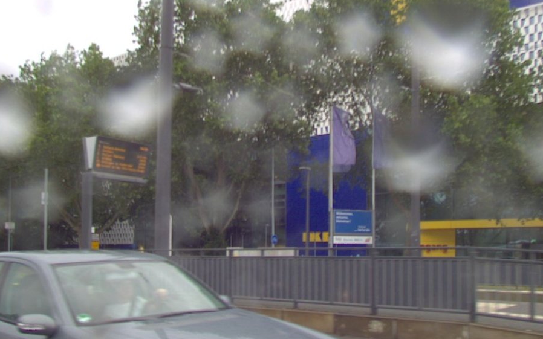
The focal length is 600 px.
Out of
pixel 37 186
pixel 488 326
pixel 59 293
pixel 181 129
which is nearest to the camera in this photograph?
pixel 59 293

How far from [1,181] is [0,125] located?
5.42 m

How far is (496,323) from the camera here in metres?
7.82

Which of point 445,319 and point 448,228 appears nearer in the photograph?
point 445,319

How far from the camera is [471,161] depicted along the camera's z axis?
120 feet

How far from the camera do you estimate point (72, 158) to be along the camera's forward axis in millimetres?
54358

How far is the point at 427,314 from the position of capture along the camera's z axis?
854 cm

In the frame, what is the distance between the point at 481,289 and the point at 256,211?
130 feet

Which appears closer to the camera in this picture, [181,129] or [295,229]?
[181,129]

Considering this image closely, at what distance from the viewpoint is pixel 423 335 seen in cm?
793

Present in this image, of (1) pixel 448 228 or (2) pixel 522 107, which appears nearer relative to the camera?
(2) pixel 522 107

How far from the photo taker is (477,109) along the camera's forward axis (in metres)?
34.2

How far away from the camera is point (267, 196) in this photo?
4826cm

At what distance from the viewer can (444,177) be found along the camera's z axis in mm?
39086

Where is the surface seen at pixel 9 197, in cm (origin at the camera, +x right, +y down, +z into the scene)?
(-2722, 284, 6160)

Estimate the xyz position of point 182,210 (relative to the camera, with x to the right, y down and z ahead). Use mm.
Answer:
(-8988, 4105, 60692)

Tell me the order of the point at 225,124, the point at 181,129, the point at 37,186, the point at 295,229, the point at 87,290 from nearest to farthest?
the point at 87,290, the point at 225,124, the point at 181,129, the point at 37,186, the point at 295,229

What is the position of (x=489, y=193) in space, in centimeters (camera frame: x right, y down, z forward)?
(1261, 143, 3580)

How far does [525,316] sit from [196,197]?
1851 inches

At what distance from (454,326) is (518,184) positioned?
34.6m

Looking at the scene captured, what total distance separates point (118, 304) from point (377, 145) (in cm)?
3607

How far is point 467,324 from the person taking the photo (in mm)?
7694

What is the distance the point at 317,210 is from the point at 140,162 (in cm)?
5546
